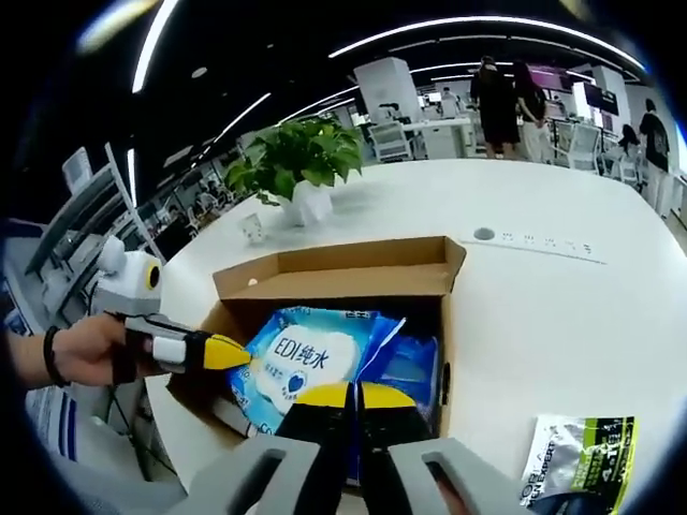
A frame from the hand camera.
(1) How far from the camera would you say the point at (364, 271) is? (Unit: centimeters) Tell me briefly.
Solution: 31.9 cm.
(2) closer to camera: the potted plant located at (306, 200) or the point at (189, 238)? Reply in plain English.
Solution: The potted plant located at (306, 200), by the look of it.
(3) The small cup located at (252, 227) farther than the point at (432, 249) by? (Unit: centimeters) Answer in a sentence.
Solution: That's about 31.9 cm.
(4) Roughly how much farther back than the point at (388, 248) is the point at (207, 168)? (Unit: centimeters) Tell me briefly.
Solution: 421.7 cm behind.
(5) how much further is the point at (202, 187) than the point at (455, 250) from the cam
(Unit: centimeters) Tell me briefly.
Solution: Roughly 443.4 cm farther from the camera.
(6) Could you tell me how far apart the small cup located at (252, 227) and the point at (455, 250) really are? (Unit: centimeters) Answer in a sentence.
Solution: The distance is about 59.7 cm.
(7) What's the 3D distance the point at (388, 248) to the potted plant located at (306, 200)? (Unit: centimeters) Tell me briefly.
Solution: Estimated: 33.5 cm.
